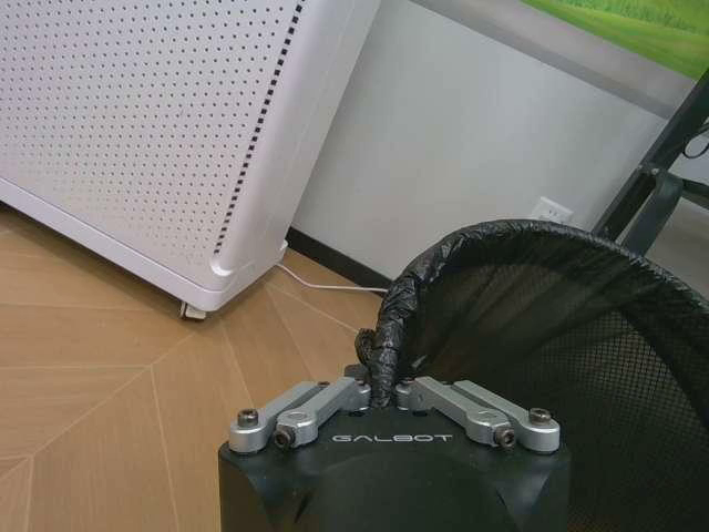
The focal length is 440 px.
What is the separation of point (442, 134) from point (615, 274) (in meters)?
0.873

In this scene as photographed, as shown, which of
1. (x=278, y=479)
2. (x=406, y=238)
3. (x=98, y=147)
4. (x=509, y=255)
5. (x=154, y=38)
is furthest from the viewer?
(x=406, y=238)

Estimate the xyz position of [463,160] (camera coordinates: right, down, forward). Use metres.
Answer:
(0.259, -0.270, 1.051)

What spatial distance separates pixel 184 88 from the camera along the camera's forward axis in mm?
623

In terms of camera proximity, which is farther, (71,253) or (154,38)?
(71,253)

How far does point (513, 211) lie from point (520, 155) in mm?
129

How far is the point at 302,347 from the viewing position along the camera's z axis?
2.861 ft

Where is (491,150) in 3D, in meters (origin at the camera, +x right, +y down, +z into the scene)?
(0.319, -0.288, 1.029)

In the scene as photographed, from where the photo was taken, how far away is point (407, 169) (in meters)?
1.091

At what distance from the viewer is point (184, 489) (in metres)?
0.528

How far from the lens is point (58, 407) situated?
547 mm

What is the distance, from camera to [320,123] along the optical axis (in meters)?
0.798

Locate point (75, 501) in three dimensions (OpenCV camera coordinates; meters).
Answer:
(-0.301, 0.246, 0.466)

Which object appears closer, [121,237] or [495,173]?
[121,237]

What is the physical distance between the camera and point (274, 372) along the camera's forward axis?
773 mm

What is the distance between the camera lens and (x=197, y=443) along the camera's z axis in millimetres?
589

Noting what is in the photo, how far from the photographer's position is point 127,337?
27.46 inches

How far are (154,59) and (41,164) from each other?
0.942 ft

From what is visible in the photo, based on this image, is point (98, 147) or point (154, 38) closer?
point (154, 38)

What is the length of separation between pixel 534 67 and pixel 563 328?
0.891 meters

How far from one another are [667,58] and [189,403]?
3.656ft

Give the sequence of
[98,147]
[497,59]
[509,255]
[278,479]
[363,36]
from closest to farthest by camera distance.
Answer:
[278,479] < [509,255] < [98,147] < [363,36] < [497,59]

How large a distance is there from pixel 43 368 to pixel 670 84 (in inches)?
48.67
